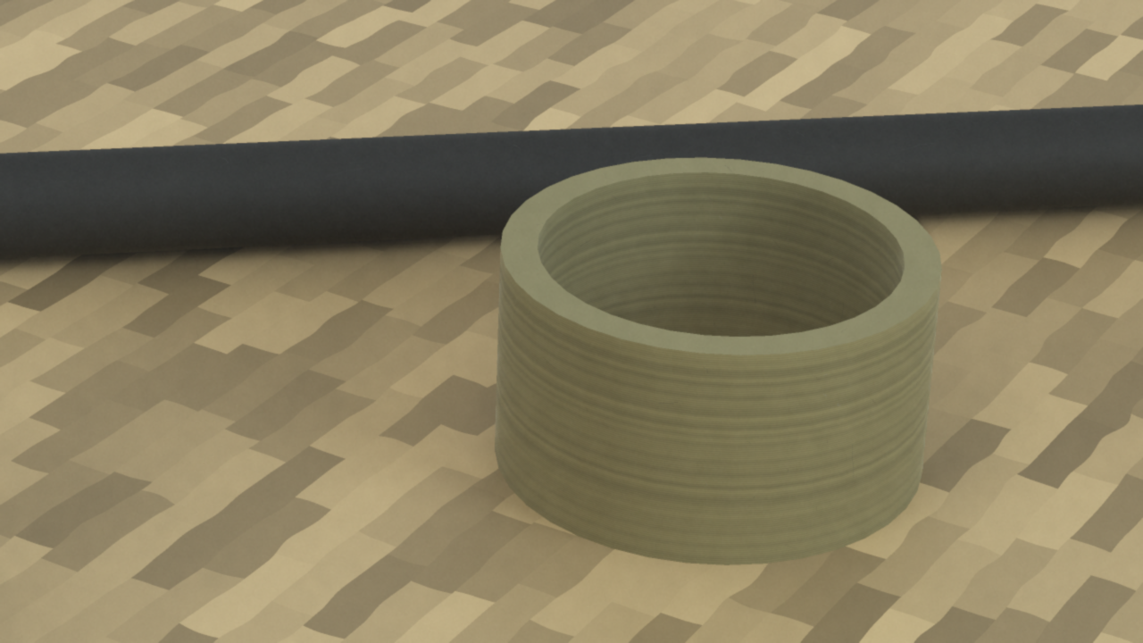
How far is point (272, 228) from me, looking through this camera in centimeters? about 77.8 cm
How far from point (272, 228) is point (699, 318) in centimeters? about 10.7 cm
Tell me how far it is between point (596, 122) and point (262, 458). Report lengths in centimeters. about 19.2 cm
what is distance of point (877, 579) to the camera
Report lengths in centimeters. about 67.0 cm
I want to know how far point (516, 404) is from the camera. Report lengths in centimeters. about 68.5 cm
Compute the norm of the vector from point (605, 338) to point (516, 404). Report lengths in centimeters. about 3.7 cm
Which lies at a shorter distance from the camera: point (262, 458) or point (596, 122)? point (262, 458)
How far into the scene is point (605, 338), counting from the camera in centimeters? about 65.6 cm
